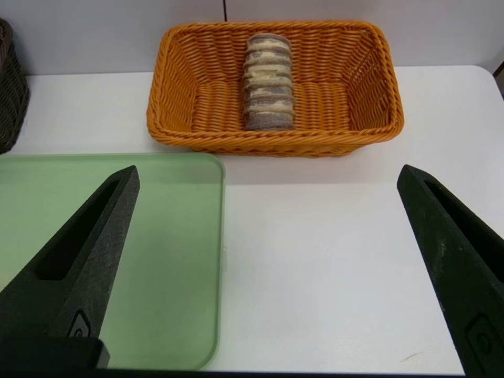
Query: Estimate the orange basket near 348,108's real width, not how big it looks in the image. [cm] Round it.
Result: Just about 18 cm.
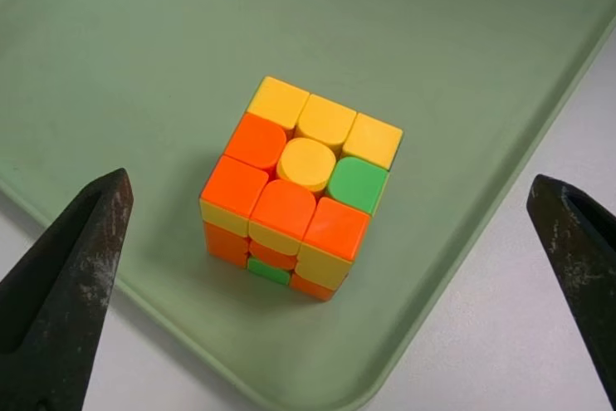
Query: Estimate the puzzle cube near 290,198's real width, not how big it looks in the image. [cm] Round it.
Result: Just about 5 cm.
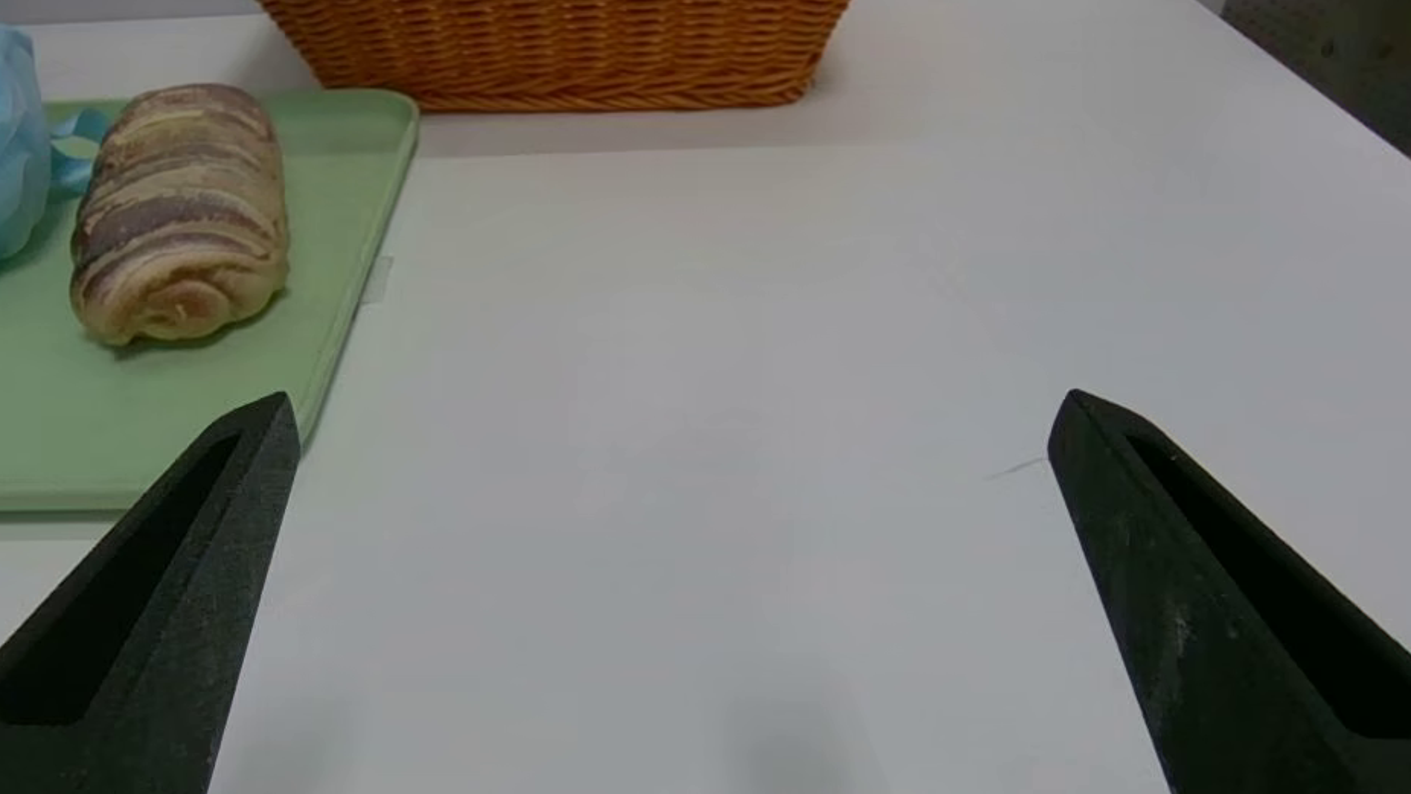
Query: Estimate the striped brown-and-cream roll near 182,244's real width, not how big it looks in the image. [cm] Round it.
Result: Just about 6 cm.
